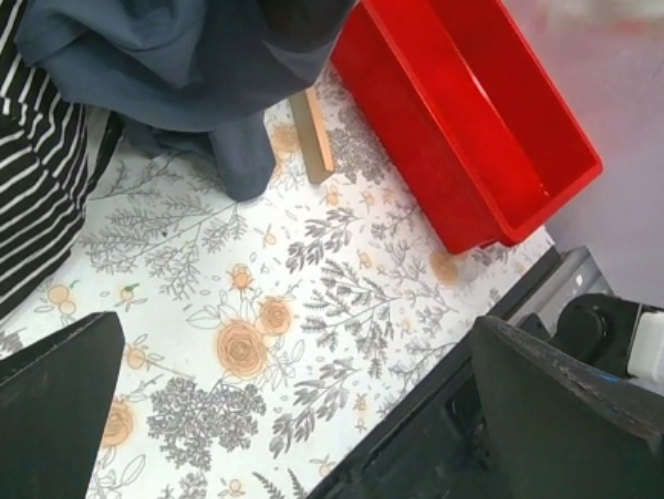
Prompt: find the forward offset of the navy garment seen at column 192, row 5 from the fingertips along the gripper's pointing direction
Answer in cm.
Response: 21.9 cm

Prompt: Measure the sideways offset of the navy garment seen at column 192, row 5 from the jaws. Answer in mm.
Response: 57 mm left

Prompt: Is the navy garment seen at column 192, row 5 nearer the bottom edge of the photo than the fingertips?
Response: no

